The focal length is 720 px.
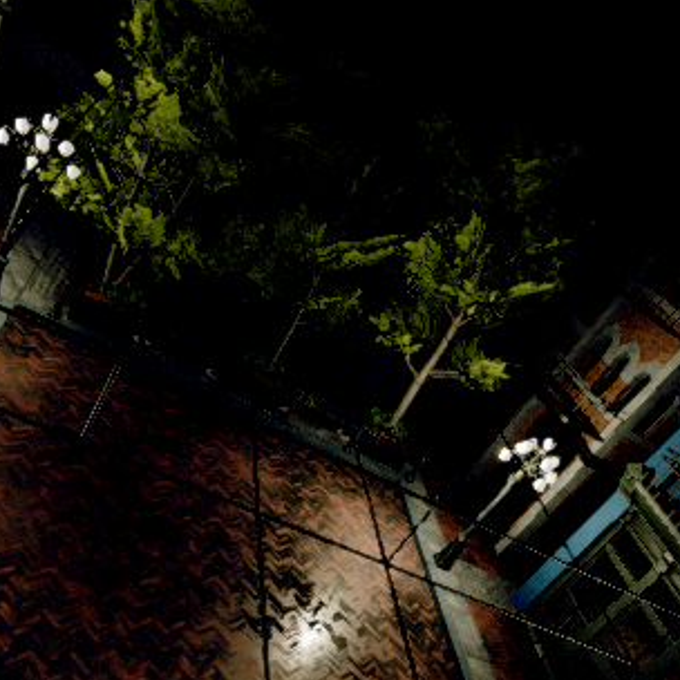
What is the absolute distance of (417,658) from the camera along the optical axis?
12.2 metres

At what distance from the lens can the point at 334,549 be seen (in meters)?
13.7

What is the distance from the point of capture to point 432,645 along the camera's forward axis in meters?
12.8

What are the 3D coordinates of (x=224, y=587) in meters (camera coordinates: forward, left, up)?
(11.00, 1.87, -4.04)

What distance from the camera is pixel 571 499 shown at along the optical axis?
1742 cm

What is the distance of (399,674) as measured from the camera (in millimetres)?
11516

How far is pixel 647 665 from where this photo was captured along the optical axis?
1235cm

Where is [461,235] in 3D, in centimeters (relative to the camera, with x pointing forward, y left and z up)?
(1510, -240, 189)

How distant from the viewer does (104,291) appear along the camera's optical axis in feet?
50.6

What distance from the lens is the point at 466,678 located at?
1219 centimetres

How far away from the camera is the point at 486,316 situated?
626 inches

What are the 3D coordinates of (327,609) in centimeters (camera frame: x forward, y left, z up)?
(1197, 22, -480)
